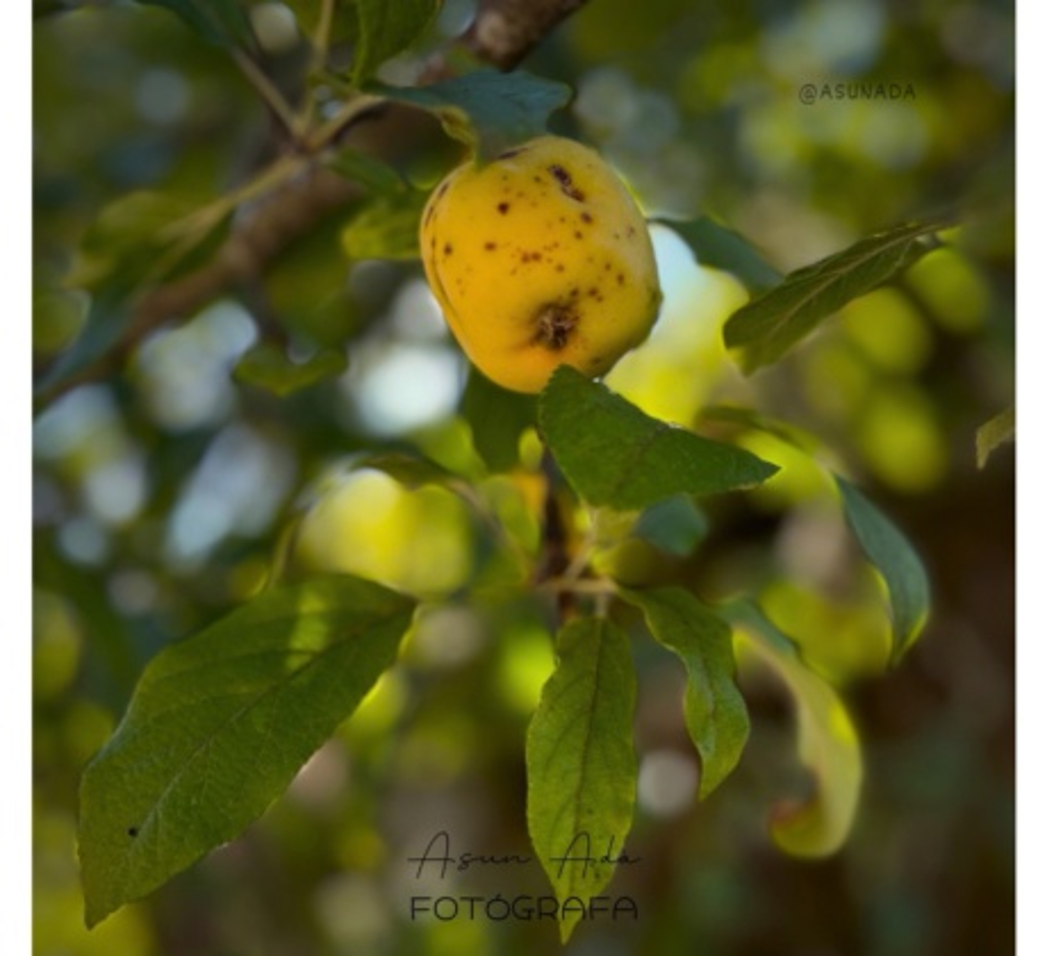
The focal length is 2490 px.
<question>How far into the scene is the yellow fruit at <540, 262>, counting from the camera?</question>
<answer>Roughly 45.0 centimetres.</answer>
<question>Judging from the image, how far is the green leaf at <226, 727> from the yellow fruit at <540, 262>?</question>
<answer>That's roughly 11.8 centimetres.</answer>
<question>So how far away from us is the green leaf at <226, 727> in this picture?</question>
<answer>It's roughly 49.6 centimetres from the lens.</answer>
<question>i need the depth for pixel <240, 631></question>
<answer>That's 51.8 centimetres.</answer>
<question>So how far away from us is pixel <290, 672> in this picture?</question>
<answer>It's 51.1 centimetres away.</answer>
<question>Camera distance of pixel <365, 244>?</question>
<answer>Roughly 53.4 centimetres from the viewpoint.</answer>
